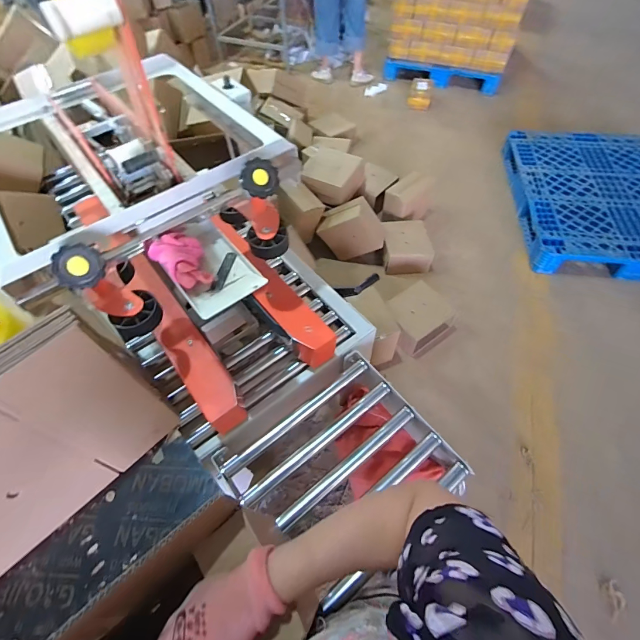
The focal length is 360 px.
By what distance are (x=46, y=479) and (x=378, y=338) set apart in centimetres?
143.3

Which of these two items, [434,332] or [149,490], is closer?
[149,490]

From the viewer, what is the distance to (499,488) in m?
1.886

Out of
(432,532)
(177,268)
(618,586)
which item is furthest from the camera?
(618,586)

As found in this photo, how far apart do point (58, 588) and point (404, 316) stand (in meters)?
1.649

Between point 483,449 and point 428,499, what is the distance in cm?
180.8

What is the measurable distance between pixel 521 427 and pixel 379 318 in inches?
47.41

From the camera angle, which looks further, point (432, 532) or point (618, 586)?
point (618, 586)

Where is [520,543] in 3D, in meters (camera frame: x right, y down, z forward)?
(1.017, 1.137, 1.814)

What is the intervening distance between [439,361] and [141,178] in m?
1.854

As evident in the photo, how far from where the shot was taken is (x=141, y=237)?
61.9 cm

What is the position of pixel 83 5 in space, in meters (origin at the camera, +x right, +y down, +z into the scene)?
(-0.242, -0.322, 0.365)

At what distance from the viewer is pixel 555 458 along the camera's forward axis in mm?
2012

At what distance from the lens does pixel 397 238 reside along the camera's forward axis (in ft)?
7.298

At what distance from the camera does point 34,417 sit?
0.524 metres

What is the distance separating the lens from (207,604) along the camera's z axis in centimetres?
35.2

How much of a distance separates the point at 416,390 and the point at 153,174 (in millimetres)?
1790

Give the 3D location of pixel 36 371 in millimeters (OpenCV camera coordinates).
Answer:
(-393, 72, 495)

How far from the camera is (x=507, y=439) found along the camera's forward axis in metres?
1.951

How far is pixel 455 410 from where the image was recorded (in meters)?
2.033

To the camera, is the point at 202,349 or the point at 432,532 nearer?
the point at 432,532

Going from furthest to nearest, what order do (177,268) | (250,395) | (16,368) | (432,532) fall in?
(250,395) → (177,268) → (16,368) → (432,532)

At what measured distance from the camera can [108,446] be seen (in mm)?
644
